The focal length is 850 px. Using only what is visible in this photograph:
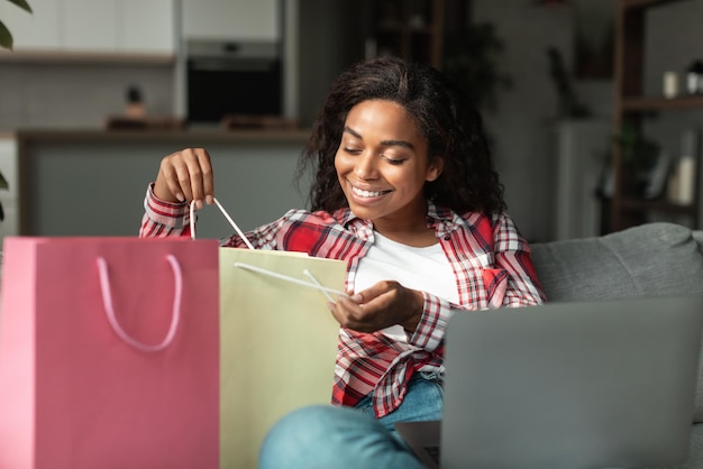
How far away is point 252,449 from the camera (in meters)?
1.11

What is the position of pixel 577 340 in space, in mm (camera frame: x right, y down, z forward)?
(261, 123, 987)

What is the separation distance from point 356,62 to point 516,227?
0.43 metres

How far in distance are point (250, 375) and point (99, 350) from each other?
9.4 inches

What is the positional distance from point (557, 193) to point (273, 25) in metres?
2.84

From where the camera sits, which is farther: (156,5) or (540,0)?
(540,0)

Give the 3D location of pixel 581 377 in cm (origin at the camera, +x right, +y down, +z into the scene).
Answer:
(27, 17, 100)

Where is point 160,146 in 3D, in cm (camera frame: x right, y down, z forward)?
(-80, -37, 359)

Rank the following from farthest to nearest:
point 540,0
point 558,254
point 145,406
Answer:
point 540,0, point 558,254, point 145,406

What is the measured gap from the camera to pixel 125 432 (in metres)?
0.94

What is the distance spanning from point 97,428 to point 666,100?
3917mm

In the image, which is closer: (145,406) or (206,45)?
(145,406)

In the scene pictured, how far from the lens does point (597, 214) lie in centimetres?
676

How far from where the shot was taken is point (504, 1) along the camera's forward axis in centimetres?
723

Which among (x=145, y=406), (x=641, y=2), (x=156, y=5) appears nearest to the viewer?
(x=145, y=406)

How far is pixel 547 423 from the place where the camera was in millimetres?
999

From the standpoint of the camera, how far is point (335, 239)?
152cm

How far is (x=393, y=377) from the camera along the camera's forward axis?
143cm

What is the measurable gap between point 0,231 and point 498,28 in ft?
15.1

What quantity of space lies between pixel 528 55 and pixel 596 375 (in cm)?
669

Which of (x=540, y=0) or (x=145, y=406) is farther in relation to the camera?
(x=540, y=0)

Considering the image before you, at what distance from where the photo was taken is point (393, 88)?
1461 mm

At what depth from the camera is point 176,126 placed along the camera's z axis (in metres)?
5.34
